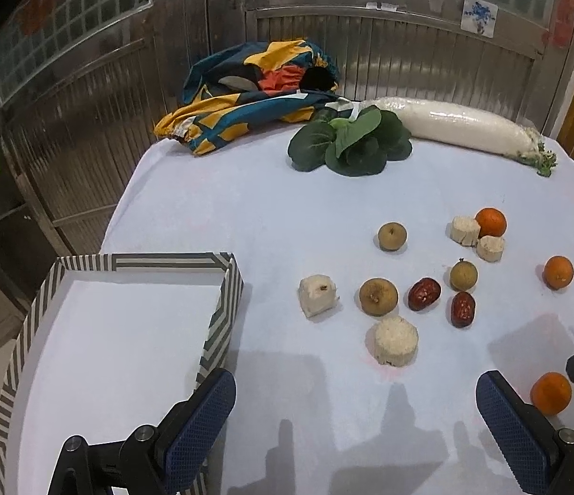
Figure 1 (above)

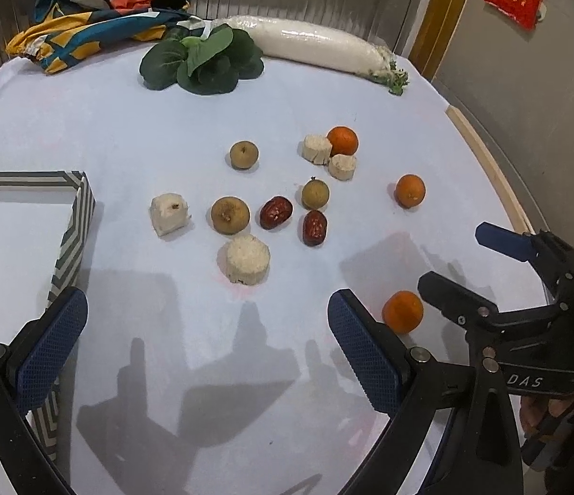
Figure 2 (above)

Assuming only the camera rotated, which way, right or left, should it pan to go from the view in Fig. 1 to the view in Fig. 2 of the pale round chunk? Right.
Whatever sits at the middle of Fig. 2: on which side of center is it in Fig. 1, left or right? Right.
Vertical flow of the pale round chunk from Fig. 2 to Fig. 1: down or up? Down.
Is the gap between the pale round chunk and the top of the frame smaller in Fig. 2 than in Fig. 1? Yes.
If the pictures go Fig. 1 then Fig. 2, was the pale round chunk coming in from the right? Yes.
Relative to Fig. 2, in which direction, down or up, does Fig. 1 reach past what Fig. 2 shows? Up.
